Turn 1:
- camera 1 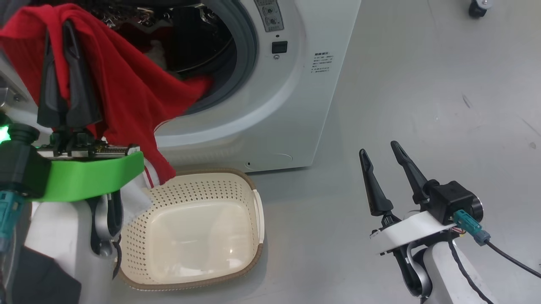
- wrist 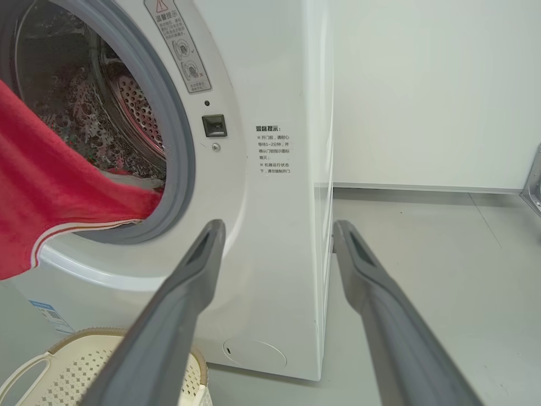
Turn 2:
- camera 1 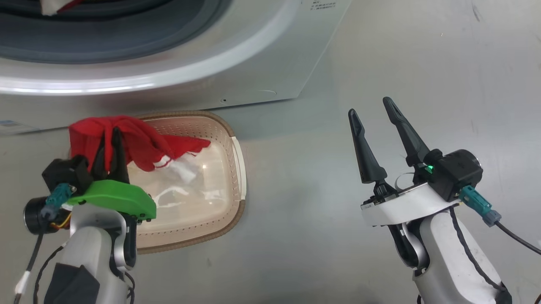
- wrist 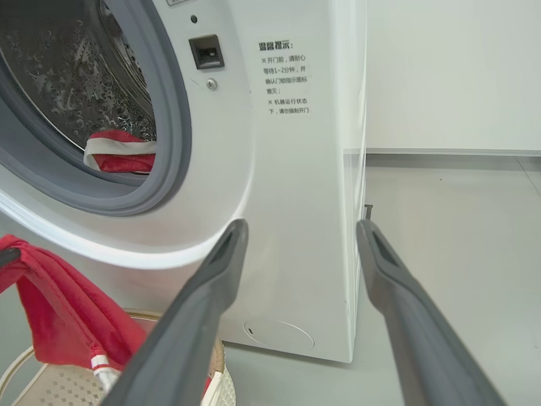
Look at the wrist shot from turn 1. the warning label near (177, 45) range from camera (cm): 22
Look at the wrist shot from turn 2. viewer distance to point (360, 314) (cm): 47
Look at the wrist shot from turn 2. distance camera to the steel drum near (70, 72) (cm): 50
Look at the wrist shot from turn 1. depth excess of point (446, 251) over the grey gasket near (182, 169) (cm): 40
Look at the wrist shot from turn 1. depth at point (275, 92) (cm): 21
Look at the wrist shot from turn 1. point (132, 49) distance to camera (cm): 22
